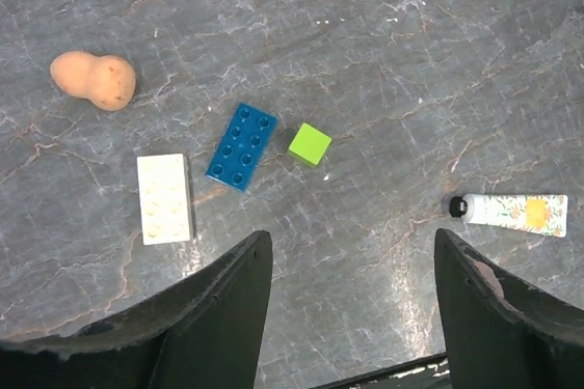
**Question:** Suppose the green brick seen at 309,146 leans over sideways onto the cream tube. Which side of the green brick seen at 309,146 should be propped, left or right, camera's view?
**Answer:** right

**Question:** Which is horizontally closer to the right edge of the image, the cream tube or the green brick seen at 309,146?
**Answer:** the cream tube

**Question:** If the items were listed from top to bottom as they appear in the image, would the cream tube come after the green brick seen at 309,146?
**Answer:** yes

